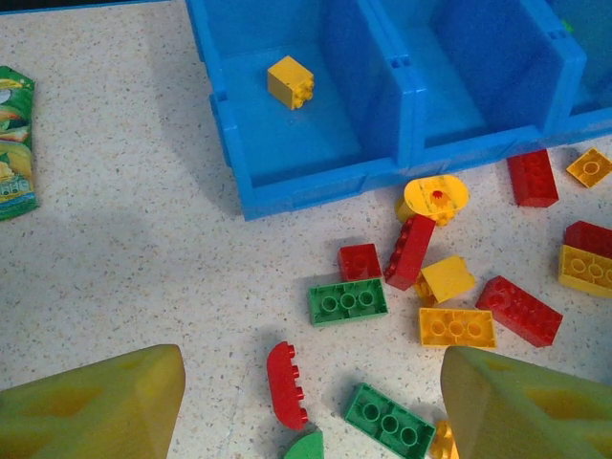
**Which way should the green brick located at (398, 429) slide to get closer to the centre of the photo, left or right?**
Left

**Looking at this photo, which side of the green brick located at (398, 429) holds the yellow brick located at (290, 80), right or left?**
Left

